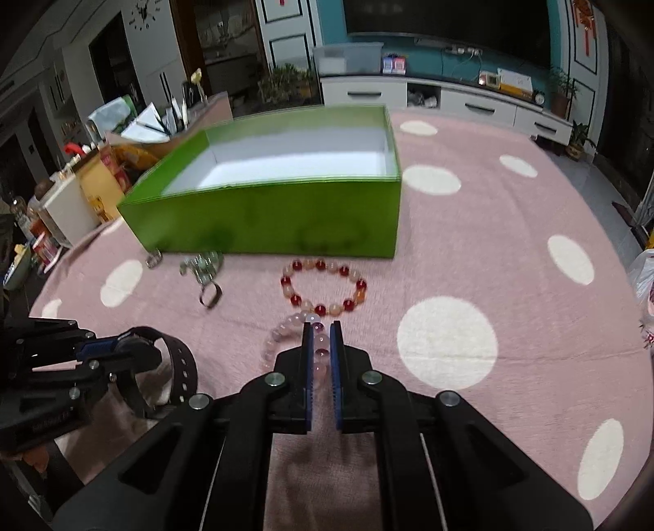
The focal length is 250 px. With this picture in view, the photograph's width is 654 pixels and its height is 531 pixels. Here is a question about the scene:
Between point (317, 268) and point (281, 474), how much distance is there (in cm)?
15.1

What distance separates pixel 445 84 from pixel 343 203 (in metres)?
1.773

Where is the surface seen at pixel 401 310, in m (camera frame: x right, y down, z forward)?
(0.054, 0.031, 0.167)

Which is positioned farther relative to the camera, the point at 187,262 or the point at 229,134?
the point at 229,134

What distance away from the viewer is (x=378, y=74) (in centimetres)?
131.6

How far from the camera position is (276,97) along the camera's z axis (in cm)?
163.6

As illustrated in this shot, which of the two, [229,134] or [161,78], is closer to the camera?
[229,134]

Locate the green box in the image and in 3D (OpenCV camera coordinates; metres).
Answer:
(269,216), at (-0.040, -0.036, 0.181)

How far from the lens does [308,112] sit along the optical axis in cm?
29.2

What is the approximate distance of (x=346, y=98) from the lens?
1.496m

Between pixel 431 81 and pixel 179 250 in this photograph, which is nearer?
pixel 179 250

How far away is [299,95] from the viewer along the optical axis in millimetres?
1648

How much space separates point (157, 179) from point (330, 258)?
240 millimetres

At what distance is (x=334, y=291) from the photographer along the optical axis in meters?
0.185

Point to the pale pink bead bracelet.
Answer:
(282,330)

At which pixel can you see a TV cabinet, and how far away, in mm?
[449,102], 1305 mm

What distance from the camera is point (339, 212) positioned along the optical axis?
16.9 centimetres

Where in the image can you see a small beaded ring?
(153, 257)

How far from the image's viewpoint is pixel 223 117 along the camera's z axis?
0.466 metres

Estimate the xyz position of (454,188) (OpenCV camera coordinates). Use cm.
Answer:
(15.3, -8.9, 25.5)

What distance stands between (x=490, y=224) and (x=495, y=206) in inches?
1.58
